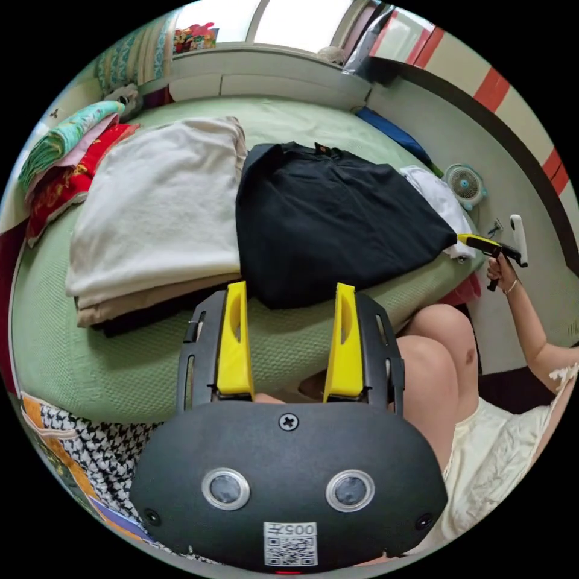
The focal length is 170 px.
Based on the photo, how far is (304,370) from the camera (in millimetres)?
243

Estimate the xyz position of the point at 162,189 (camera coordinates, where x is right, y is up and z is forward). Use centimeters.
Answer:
(-16.0, 12.9, 15.0)

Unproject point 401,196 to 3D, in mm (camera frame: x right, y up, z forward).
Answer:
(317, 280, 383)

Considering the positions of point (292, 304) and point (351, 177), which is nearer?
point (292, 304)

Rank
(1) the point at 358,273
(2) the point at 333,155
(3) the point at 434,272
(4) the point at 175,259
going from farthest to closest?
(2) the point at 333,155 > (3) the point at 434,272 > (1) the point at 358,273 > (4) the point at 175,259

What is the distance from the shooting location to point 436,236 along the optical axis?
356mm

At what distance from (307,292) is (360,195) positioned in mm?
289

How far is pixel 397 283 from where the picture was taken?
0.298 metres

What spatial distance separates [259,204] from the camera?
0.225 meters

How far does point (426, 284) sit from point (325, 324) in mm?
275

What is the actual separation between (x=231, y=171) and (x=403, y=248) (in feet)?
1.193

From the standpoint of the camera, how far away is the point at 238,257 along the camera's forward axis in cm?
19.0

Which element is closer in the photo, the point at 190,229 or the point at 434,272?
the point at 190,229

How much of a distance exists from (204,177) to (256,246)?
128 millimetres

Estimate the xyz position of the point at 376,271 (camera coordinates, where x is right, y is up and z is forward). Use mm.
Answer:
(154, 41, 284)

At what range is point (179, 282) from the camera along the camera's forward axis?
0.526 ft

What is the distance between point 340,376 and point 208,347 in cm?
6.2

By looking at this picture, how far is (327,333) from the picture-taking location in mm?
249

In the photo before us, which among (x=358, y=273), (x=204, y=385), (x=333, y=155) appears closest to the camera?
(x=204, y=385)

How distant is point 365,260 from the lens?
28.3 cm

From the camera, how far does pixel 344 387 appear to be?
0.205ft

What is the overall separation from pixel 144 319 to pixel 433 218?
0.698 m
